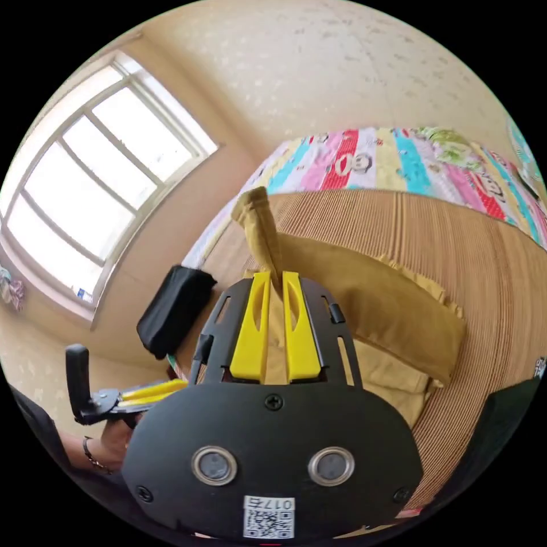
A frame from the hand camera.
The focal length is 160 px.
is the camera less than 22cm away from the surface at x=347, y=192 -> no
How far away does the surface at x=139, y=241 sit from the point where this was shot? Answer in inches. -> Looking through the camera, the surface at x=139, y=241 is about 40.2in away.
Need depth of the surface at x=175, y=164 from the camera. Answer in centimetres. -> In this image, the depth of the surface at x=175, y=164 is roughly 122.2cm.
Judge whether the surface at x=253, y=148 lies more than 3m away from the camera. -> no
